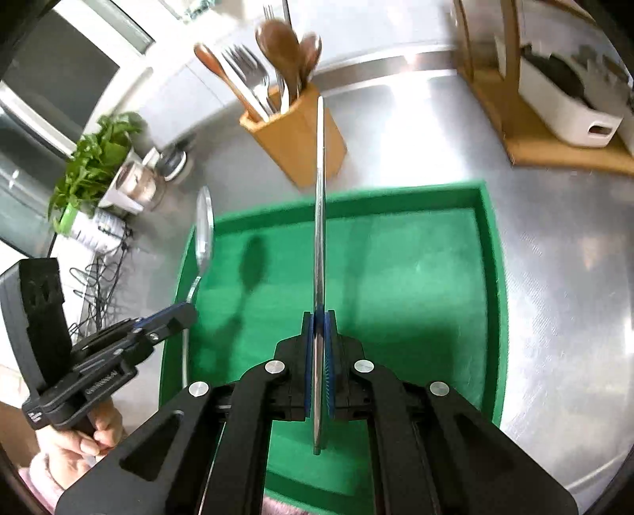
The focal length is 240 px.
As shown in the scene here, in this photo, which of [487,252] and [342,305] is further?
[342,305]

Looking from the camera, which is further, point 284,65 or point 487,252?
point 284,65

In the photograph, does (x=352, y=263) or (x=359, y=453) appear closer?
(x=359, y=453)

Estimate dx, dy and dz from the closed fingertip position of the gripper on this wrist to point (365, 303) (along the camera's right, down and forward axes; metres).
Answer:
(0.038, -0.001, 0.064)

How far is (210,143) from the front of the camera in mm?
474

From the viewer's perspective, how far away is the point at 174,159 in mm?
473

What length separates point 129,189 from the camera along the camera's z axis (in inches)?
16.91

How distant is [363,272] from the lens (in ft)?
0.668

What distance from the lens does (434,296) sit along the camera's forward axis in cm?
17.1

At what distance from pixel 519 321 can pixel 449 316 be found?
2.58 inches

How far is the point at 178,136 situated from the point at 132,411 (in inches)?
24.62

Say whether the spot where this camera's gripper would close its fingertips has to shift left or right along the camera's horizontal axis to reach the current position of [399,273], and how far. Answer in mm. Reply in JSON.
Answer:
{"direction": "right", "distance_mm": 66}

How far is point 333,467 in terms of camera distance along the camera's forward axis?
147mm

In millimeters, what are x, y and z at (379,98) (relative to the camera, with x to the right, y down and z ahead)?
(94, -243, 300)

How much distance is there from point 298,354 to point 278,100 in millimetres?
271

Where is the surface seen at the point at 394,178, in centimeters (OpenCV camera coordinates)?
(8.2, -8.7, 23.8)

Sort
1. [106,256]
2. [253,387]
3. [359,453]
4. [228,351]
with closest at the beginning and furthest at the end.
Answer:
[253,387] < [359,453] < [228,351] < [106,256]

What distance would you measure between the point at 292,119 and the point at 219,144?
325 millimetres

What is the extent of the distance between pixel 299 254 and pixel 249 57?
238 millimetres

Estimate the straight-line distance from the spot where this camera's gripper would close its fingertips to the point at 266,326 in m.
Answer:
0.110

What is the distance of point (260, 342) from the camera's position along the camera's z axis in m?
0.220

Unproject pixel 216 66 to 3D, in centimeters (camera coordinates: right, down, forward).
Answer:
(-11.2, -21.9, 19.3)

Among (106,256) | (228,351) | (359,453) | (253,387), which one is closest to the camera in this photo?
(253,387)

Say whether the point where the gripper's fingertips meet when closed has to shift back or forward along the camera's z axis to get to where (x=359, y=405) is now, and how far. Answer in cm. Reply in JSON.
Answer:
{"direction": "back", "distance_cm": 6.6}

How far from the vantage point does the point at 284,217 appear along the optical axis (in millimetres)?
247

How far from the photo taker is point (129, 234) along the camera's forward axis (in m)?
0.521

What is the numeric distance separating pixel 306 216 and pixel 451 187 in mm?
139
